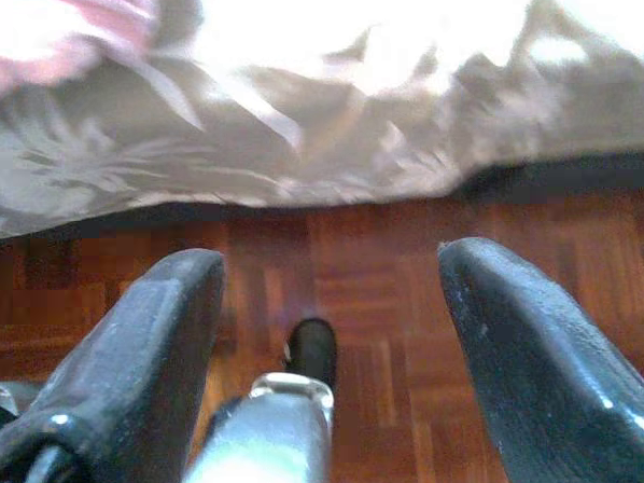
Operator: At what distance from the camera does the point at [80, 85] appear?
Robot: 27.2 centimeters
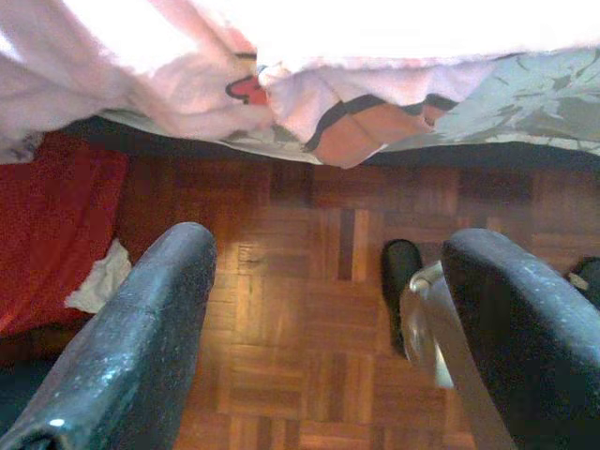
Operator: At what distance from the camera does the point at [356, 432] appear?
Robot: 67.5 centimeters
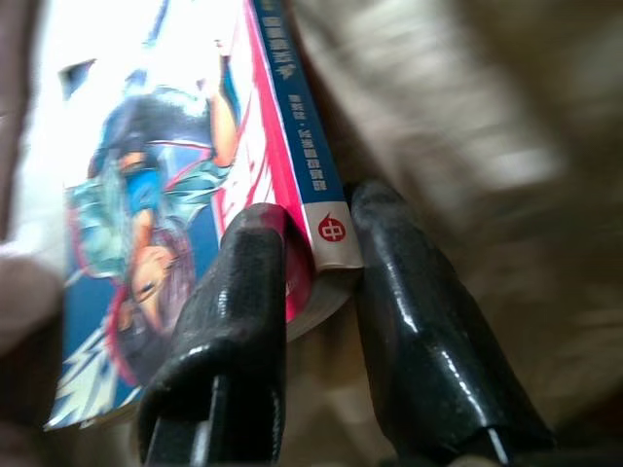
Operator: At what distance from the camera does the point at [465, 155] appear?
Robot: 10.1 centimeters
